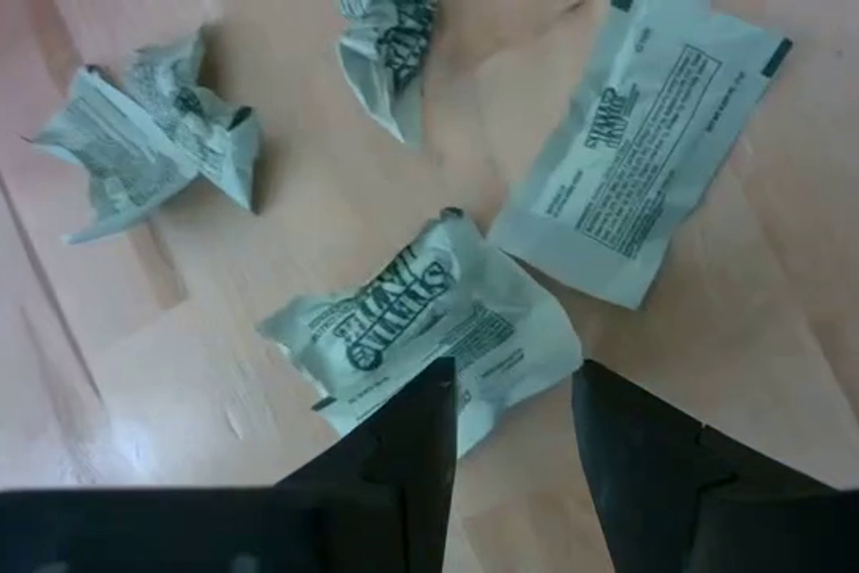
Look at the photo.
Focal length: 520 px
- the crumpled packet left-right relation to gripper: left
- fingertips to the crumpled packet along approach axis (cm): 0.7
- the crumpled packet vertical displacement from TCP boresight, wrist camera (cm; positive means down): -1.1
